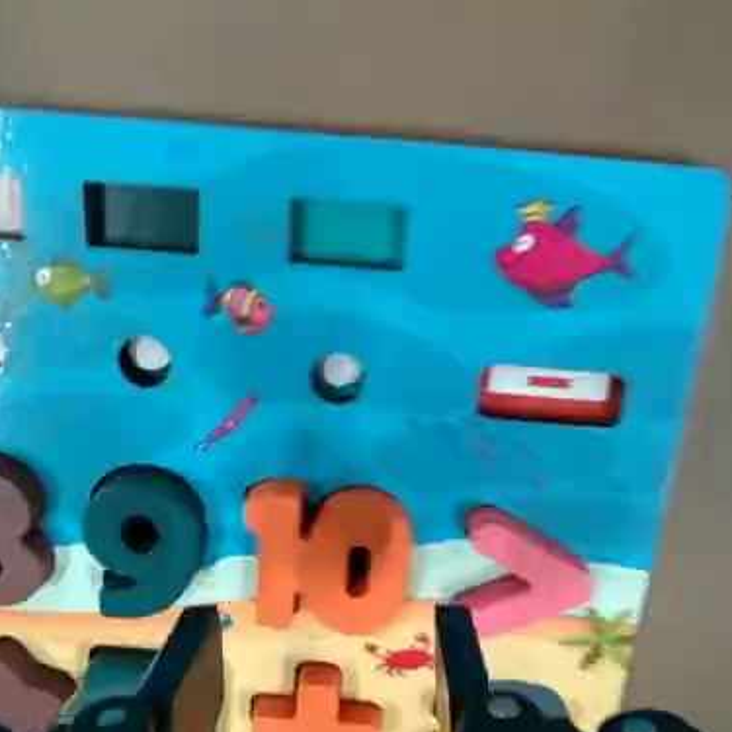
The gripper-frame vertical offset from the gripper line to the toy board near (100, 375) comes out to 5 cm up.
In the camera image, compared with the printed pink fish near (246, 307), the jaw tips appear lower.
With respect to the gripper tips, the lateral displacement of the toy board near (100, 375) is 6 cm left.
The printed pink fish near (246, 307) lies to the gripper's left.
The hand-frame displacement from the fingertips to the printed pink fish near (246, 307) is 2 cm left, 7 cm up and 4 cm forward.
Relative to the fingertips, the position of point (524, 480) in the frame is higher.
